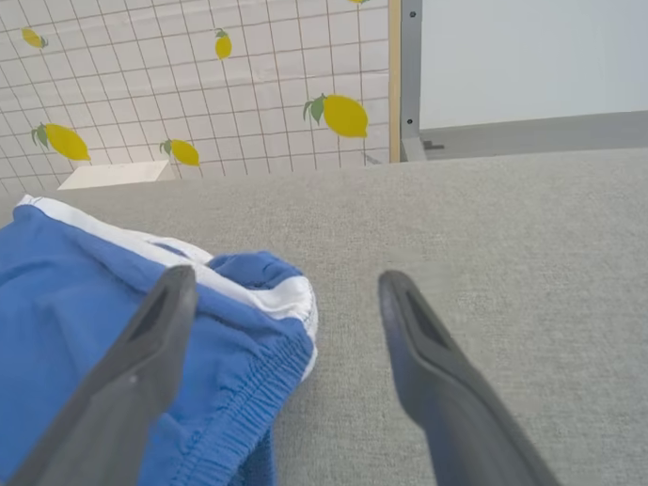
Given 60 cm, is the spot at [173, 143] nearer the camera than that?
no
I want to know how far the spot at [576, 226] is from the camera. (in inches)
about 12.1 in
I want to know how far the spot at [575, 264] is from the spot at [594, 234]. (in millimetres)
about 35 mm
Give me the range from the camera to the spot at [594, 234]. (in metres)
about 0.298 m
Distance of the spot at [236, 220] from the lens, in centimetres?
about 34.4 cm
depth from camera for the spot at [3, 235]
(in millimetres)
about 319 mm
